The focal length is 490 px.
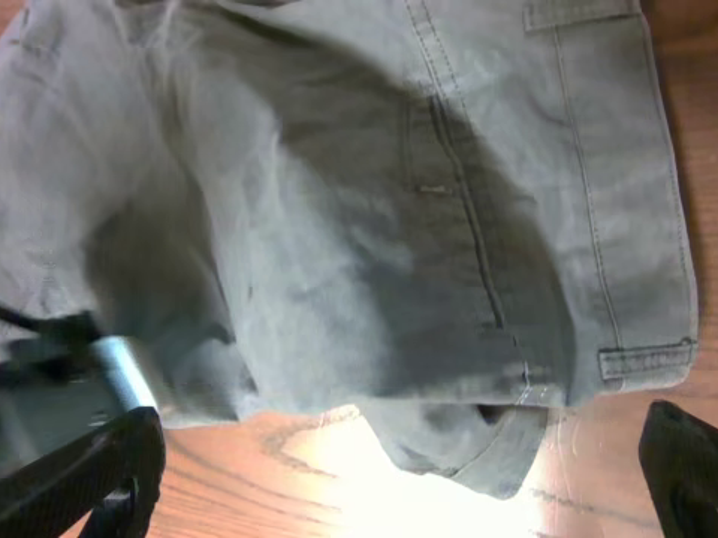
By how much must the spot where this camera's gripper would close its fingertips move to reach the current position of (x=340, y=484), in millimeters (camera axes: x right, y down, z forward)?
(-18, 102, 213)

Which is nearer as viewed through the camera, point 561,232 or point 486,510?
point 561,232

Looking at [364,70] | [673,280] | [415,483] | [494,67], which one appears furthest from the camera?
[415,483]

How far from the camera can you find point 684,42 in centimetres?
20.9

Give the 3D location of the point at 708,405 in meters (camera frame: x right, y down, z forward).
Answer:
(0.168, 0.066, 0.219)

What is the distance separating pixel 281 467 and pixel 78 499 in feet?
0.877

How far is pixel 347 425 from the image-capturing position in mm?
302

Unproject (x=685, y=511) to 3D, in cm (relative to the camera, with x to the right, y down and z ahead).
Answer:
(5.6, 4.2, 7.9)

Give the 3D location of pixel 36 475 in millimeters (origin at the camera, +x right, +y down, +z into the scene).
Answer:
(-44, 29, 70)

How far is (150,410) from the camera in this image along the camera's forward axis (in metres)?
0.096

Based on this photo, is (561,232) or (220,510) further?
(220,510)

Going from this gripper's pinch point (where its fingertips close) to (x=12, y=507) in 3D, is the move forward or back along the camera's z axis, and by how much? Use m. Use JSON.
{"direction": "back", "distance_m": 0.031}

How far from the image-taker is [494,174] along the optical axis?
0.781 ft

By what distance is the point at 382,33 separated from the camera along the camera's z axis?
255 mm

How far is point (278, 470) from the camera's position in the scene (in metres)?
0.326

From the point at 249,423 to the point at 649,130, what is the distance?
0.292 meters

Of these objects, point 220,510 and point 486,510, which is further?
point 220,510

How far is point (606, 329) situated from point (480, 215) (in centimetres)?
8.1

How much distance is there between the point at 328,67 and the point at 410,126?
5.7 centimetres

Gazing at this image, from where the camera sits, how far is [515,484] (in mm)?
251

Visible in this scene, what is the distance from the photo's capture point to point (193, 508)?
1.179ft

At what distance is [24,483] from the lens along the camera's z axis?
0.069m

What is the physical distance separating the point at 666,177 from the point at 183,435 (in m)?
0.343

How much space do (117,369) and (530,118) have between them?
225mm

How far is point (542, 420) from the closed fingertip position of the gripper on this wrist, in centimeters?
17.8

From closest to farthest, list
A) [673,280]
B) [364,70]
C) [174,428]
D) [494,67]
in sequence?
[673,280] → [494,67] → [364,70] → [174,428]

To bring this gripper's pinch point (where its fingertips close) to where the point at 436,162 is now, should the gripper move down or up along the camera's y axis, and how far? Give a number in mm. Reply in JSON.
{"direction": "up", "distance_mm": 89}
